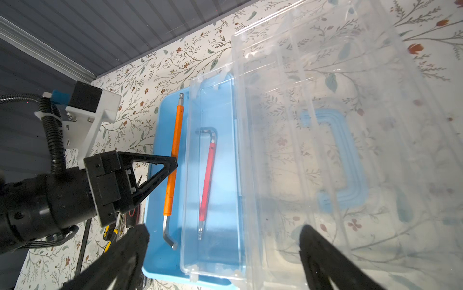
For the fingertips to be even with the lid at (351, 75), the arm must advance 19 cm.
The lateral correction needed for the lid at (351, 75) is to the right.
